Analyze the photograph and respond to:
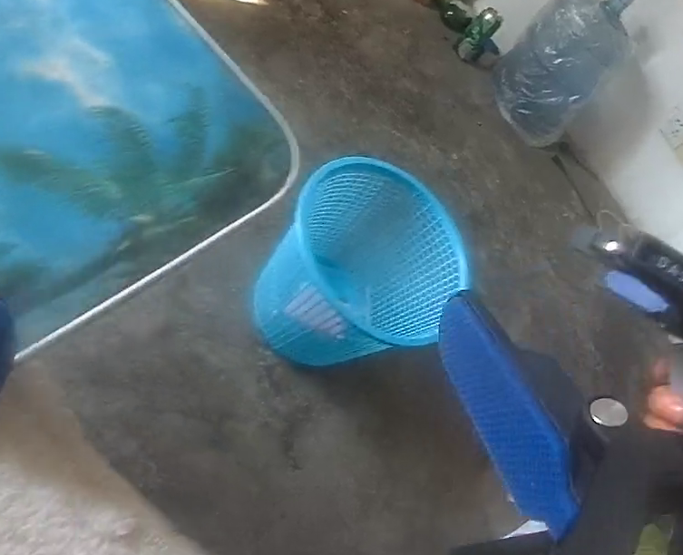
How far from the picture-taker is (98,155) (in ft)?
0.689

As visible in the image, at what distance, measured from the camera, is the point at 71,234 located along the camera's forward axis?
0.190 m

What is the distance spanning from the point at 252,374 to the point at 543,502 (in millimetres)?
662

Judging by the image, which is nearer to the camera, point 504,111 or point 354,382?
point 354,382

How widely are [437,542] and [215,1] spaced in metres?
1.059

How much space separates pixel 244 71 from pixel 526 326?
2.402 ft

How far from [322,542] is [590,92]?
1.211 m

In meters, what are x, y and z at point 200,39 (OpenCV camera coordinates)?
(-0.073, -0.126, 0.271)

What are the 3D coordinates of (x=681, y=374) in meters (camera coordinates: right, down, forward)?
(0.207, 0.070, 0.291)

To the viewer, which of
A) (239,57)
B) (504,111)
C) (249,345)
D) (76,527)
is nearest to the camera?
(76,527)

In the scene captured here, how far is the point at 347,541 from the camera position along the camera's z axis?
0.691 m

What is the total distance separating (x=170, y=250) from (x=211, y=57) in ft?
0.393

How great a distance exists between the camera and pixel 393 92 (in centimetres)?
117.0

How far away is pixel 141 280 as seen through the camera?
0.659 ft

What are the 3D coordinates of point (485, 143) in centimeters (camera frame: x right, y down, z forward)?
(35.3, -30.4, 128.6)

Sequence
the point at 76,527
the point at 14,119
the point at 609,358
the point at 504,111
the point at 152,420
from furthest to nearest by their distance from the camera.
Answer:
the point at 504,111
the point at 609,358
the point at 152,420
the point at 76,527
the point at 14,119

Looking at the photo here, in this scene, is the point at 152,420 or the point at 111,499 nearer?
the point at 111,499

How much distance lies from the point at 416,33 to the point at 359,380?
975mm

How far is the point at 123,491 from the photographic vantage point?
569mm

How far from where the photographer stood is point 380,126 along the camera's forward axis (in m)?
1.088

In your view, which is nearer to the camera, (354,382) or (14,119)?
(14,119)

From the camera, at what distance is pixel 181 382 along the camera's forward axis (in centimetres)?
66.1

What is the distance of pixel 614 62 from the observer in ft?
3.993
